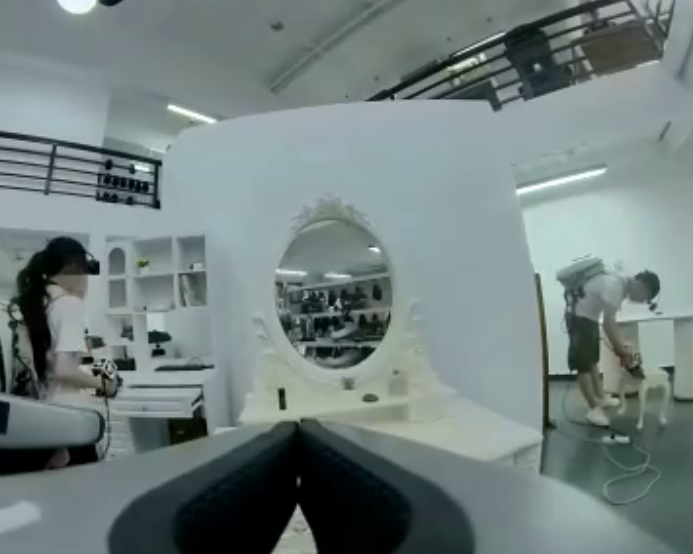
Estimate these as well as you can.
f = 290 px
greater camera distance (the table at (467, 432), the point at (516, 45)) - the point at (516, 45)
